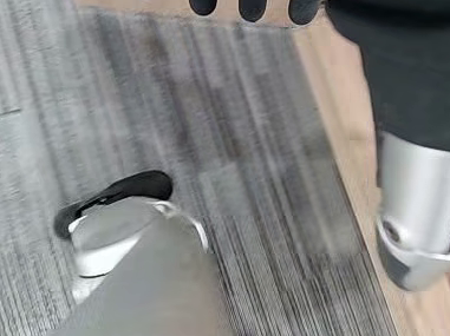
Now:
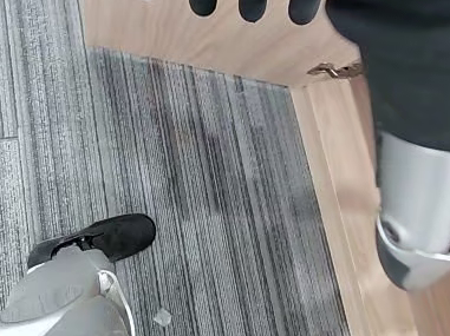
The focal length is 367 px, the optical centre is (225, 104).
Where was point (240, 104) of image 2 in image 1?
[242, 52]
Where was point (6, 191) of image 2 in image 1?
[21, 163]
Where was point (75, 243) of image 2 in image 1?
[96, 204]
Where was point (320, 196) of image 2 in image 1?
[331, 134]
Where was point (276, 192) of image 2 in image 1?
[287, 136]
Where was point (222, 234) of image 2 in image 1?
[238, 180]
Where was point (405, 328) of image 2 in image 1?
hidden
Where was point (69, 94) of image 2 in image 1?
[67, 61]
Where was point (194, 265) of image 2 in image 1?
[214, 213]
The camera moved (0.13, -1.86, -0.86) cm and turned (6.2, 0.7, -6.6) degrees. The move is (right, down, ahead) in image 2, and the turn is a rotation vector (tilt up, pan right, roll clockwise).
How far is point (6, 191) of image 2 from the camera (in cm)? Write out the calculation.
In image 1: (21, 163)
Lens distortion: small
With the camera's turn undone = (21, 163) rotated by (-6.2, -0.7, 6.6) degrees = (3, 180)
Shift in y = 180 - 191 = -11 px
Pixels from centre = 180 - 104 = 76 px
Depth = (focal length × move down - pixels from centre × move ahead) / shift = (367 × (-1.86) - 76 × (-0.86)) / (-11) = (-682.62 - (-65.36)) / (-11) = -617.26 / (-11) = 56.1 cm
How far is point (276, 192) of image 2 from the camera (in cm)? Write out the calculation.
In image 1: (287, 136)
Lens distortion: small
With the camera's turn undone = (287, 136) rotated by (-6.2, -0.7, 6.6) degrees = (277, 183)
Shift in y = 183 - 192 = -9 px, too small to triangulate
Estimated depth ≈ 71.3 cm
